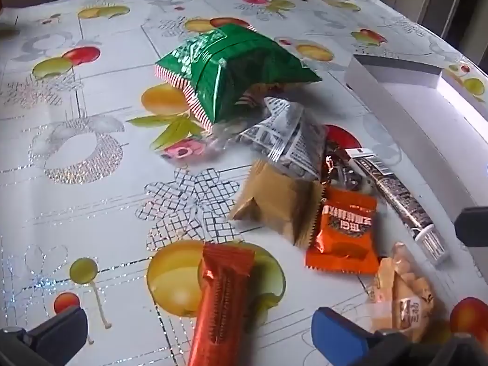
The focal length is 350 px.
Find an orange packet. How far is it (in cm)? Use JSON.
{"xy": [225, 265], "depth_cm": 21.8}
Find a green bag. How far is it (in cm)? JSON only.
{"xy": [225, 69], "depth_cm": 27.3}
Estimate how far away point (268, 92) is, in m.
0.311
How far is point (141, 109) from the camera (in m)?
0.327
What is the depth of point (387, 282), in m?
0.176
